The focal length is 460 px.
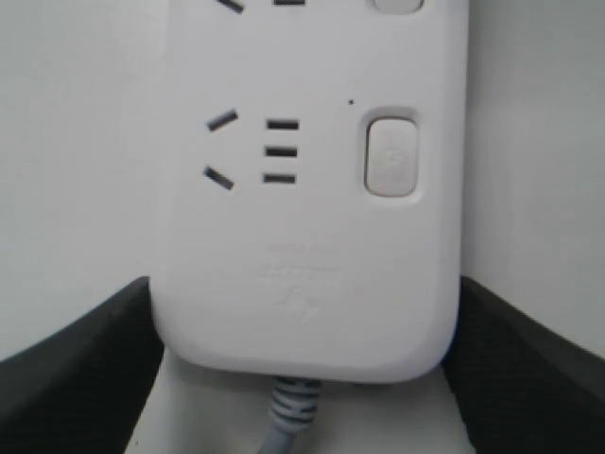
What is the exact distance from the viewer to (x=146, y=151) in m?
0.136

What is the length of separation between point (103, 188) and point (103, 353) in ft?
0.199

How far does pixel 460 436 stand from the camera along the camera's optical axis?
0.124 metres

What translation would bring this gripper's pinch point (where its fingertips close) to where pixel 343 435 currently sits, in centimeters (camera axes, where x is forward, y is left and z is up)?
(0.7, -1.0, -3.0)

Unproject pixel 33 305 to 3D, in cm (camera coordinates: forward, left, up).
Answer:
(13.7, 7.8, -2.9)

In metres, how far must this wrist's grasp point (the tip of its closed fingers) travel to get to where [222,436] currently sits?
0.040

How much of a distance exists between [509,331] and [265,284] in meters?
0.050

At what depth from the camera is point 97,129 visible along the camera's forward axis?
13.8 cm

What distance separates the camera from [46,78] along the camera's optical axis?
141mm

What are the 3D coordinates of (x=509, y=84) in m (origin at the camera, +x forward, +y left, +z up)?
(0.129, -0.057, 0.033)

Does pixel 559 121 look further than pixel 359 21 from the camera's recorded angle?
Yes

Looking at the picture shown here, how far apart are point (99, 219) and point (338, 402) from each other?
8.5 centimetres

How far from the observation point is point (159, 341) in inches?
4.82

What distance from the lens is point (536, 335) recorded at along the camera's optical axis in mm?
87

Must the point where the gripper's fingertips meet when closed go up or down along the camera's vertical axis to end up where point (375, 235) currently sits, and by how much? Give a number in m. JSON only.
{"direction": "up", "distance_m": 0.025}

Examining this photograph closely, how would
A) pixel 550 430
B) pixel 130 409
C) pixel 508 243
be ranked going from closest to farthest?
pixel 550 430 < pixel 130 409 < pixel 508 243

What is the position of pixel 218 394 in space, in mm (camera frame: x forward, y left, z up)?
(130, 23, -52)

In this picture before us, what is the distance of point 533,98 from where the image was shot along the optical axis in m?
0.128

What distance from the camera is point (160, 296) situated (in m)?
0.106

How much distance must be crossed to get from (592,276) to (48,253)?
0.151 metres

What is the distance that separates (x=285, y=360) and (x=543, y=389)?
49mm

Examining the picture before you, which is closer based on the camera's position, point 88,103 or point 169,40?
point 169,40

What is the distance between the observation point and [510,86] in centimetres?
12.9

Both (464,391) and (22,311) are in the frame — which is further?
(22,311)

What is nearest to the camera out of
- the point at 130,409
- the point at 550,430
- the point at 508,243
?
the point at 550,430

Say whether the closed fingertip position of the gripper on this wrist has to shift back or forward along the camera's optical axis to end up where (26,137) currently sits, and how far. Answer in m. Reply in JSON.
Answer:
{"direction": "forward", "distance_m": 0.020}
